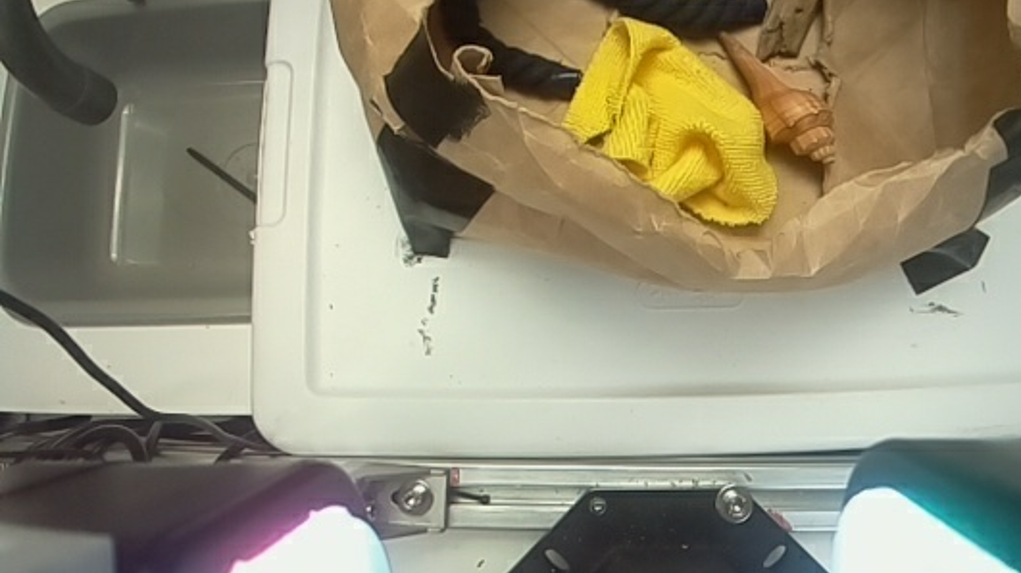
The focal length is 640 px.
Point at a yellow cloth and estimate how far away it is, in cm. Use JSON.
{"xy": [668, 118], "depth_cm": 26.2}
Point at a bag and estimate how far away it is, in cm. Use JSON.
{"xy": [950, 31], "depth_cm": 28.7}
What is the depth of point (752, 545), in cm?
25.5
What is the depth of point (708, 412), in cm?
27.6
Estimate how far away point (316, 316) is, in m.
0.28
